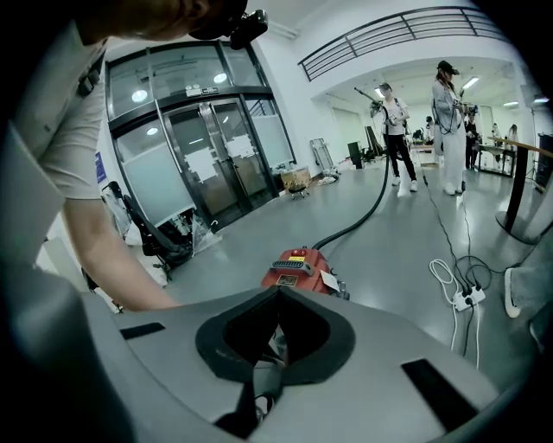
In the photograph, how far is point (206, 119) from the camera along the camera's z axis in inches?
74.03

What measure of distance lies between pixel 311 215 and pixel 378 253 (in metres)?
0.970

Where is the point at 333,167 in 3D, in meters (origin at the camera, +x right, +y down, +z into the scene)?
(1.520, -1.468, 3.297)

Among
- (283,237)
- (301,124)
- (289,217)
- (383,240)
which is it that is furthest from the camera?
(301,124)

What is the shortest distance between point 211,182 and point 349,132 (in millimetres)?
5543

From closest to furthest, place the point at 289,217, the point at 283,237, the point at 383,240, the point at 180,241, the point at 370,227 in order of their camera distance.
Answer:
the point at 383,240 → the point at 370,227 → the point at 283,237 → the point at 289,217 → the point at 180,241

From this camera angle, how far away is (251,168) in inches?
101.98

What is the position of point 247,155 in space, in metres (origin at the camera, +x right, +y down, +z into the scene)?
(-0.633, -1.343, 2.483)

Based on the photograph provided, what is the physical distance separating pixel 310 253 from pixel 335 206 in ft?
4.597

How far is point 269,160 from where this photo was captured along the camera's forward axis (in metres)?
2.807

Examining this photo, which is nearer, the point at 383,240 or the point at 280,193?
the point at 383,240

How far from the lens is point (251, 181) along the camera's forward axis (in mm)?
2647

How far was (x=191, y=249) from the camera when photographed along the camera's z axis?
187.0 cm

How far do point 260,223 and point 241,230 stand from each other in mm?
323

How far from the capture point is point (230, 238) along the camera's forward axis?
1889 millimetres

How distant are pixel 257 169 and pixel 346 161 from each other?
304.6 centimetres

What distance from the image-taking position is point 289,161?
3104mm

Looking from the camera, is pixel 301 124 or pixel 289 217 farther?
pixel 301 124

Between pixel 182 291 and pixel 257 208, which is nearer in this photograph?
pixel 182 291

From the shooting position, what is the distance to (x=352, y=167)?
340.4 cm

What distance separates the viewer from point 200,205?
2.145 metres

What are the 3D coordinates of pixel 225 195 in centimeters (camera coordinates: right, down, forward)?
(-100.7, -47.8, 238.9)

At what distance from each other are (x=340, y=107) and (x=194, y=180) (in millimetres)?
5616
